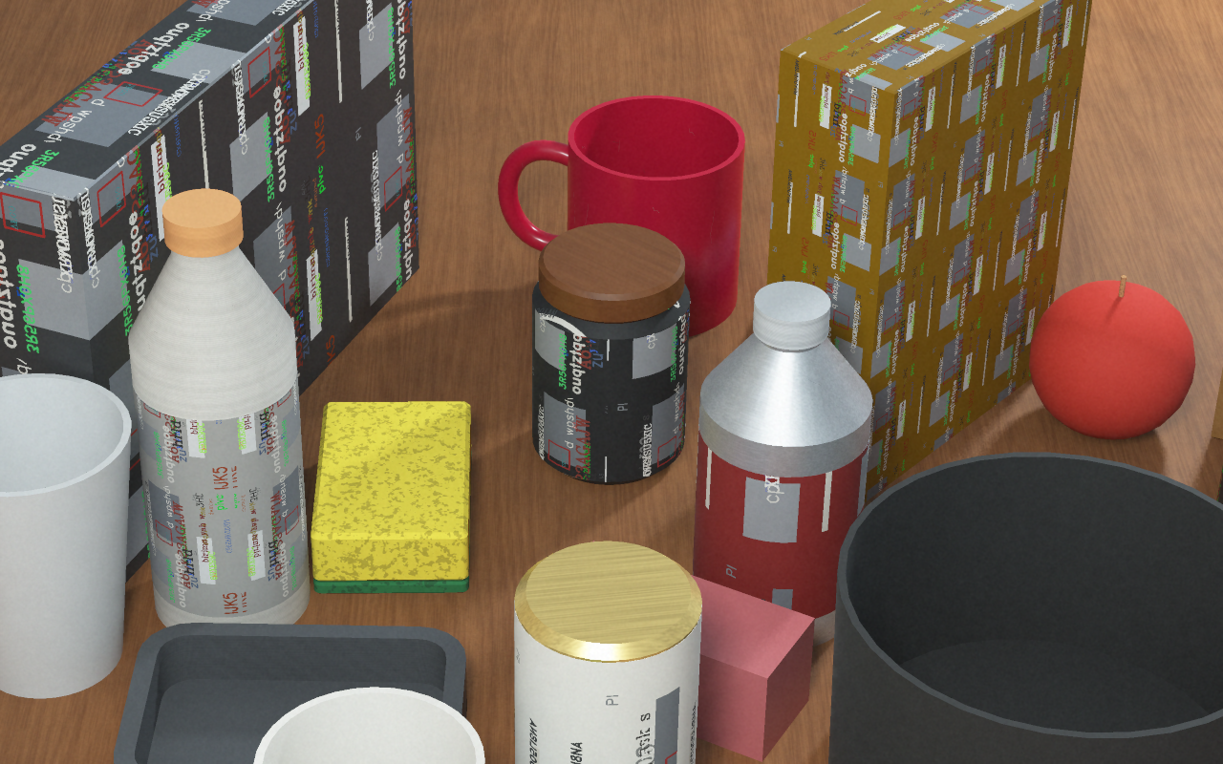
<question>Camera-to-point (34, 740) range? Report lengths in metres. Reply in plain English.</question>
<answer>1.043m or so.</answer>
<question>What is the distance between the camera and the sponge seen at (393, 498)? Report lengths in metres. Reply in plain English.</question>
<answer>The sponge seen at (393, 498) sits about 1.127m away.</answer>
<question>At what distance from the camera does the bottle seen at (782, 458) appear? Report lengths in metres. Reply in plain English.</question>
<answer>I'd estimate 1.042m.</answer>
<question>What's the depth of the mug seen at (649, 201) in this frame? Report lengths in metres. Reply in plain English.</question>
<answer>It's roughly 1.247m from the lens.</answer>
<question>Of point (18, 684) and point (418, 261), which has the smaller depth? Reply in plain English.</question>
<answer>Point (18, 684) is closer to the camera.</answer>
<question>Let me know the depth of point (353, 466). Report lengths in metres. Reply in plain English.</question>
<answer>The depth is 1.146m.</answer>
